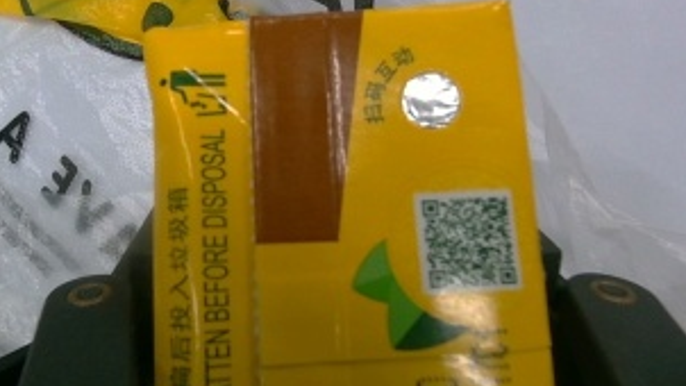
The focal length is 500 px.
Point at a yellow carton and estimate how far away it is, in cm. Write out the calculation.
Pixel: (353, 328)
Opposite edges: (156, 259), (537, 232)
Size in pixels = √((537 − 156)² + (259 − 232)²) = 382 px
Actual size ≈ 5.2 cm
Distance from the camera = focal length × actual size ÷ size in pixels = 500 × 5.2 ÷ 382 = 6.8 cm
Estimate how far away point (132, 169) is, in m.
0.15
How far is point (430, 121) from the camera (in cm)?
6.7
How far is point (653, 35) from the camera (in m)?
0.16
